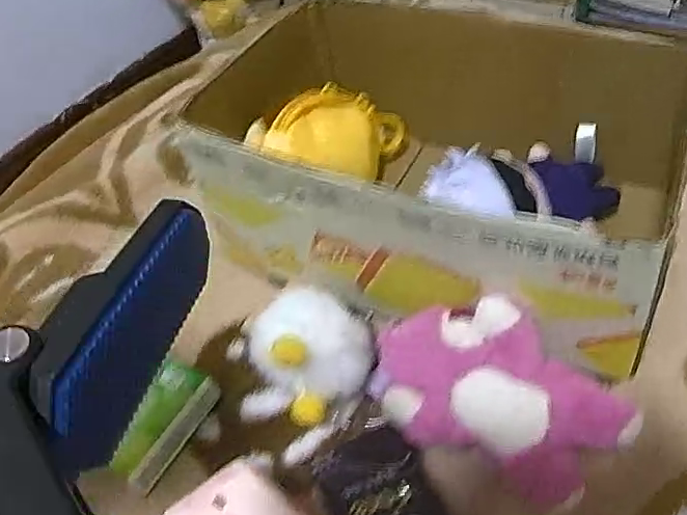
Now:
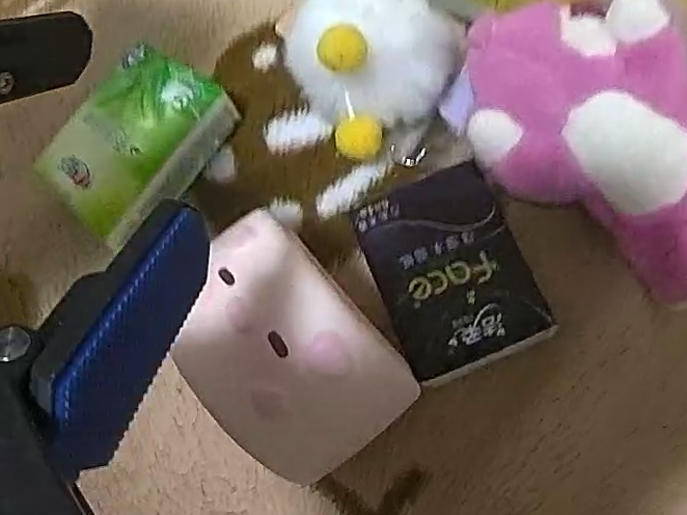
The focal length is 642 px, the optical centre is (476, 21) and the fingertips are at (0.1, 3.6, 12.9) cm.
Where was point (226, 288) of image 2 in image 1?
[218, 510]
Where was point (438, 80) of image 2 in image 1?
[362, 368]
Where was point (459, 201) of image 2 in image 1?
[383, 451]
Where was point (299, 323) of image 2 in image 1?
out of view
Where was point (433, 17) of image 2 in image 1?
[354, 325]
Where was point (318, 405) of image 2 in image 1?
out of view
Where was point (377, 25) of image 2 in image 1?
[313, 334]
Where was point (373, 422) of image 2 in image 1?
out of view
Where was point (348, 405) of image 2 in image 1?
out of view
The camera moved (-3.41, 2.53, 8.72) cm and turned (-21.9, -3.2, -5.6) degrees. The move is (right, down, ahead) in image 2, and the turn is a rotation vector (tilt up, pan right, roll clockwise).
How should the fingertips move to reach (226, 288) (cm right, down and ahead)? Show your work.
In image 1: (218, 510)
Lens distortion: too large to triangulate
Estimated depth: about 15.2 cm
Right of the camera: about -6.7 cm
Down from the camera: about 7.1 cm
Offset = (right, down, depth) - fingertips = (-6.7, 7.1, 15.2) - (0.1, 3.6, 12.9) = (-6.8, 3.5, 2.3) cm
Would closing now pinch that exact spot? no
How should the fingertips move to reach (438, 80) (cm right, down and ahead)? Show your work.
In image 1: (362, 368)
Lens distortion: too large to triangulate
Estimated depth: about 21.6 cm
Right of the camera = (x - centre x) * depth / focal length = (438 - 476) * 21.6 / 642 = -1.3 cm
Down from the camera = (y - centre y) * depth / focal length = (80 - 21) * 21.6 / 642 = 2.0 cm
Offset = (right, down, depth) - fingertips = (-1.3, 2.0, 21.6) - (0.1, 3.6, 12.9) = (-1.4, -1.6, 8.7) cm
Would closing now pinch that exact spot? no
